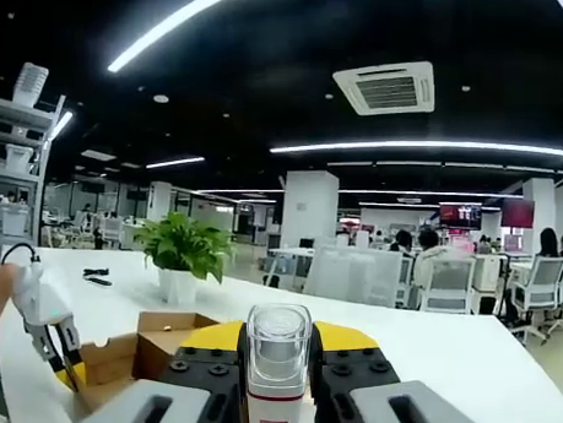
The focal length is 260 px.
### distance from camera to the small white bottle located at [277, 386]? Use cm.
around 9 centimeters

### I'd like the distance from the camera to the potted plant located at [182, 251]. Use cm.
around 81 centimeters

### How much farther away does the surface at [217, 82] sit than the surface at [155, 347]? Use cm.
around 236 centimeters

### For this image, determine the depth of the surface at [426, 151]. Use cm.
around 386 centimeters

